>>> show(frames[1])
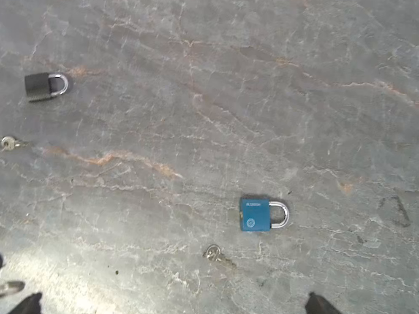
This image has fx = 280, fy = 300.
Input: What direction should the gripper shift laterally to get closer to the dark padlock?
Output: left
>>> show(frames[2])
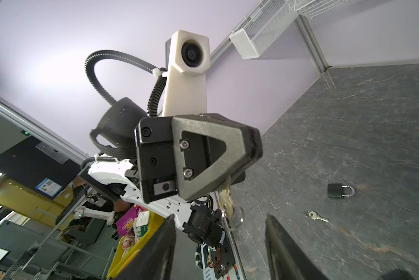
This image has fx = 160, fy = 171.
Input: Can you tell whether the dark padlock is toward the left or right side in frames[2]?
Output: right
